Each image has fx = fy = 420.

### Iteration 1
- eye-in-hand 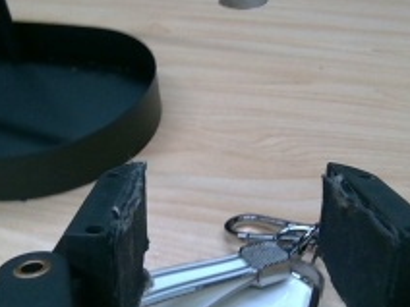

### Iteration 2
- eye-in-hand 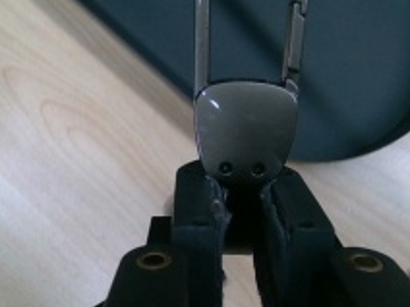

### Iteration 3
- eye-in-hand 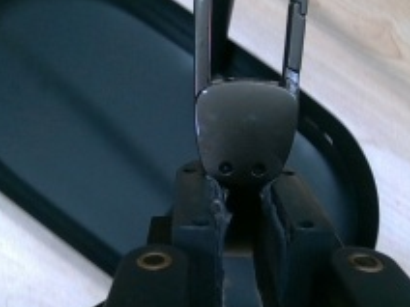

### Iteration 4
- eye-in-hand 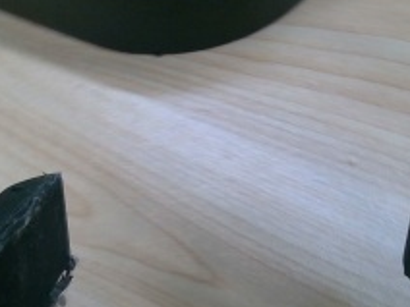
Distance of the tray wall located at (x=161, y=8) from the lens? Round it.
About 0.15 m.
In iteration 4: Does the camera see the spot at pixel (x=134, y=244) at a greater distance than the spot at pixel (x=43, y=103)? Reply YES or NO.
NO.
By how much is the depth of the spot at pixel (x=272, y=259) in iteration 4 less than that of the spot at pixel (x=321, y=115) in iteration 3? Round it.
0.13 m.
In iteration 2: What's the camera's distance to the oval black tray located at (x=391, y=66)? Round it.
About 0.25 m.
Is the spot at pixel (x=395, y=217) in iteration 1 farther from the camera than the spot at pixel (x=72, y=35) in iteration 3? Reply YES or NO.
NO.
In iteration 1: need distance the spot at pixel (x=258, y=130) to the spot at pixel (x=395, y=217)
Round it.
About 0.19 m.
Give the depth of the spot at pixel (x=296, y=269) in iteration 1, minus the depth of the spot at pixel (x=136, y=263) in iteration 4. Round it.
0.03 m.
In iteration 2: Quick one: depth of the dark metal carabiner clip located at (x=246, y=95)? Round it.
About 0.09 m.
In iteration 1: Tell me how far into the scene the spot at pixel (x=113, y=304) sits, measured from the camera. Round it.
About 0.07 m.
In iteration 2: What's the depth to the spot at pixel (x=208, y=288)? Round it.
About 0.08 m.
